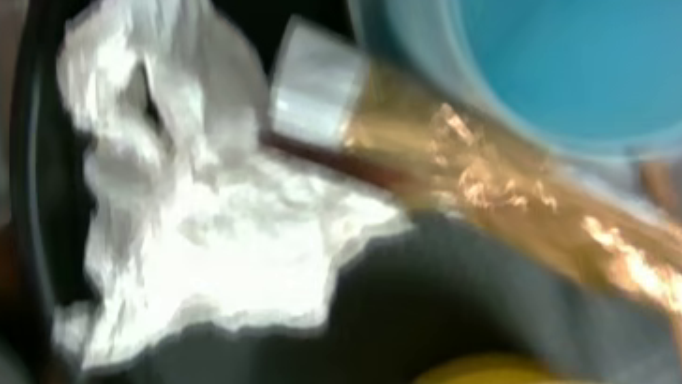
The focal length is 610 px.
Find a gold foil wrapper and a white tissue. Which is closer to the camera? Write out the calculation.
Gold foil wrapper: pixel (476, 173), depth ~ 16.8 cm
White tissue: pixel (231, 227), depth ~ 18.9 cm
Comparison: 16.8 < 18.9
Closer to the camera: gold foil wrapper
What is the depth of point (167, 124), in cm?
17.6
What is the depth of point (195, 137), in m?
0.17
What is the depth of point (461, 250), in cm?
22.3
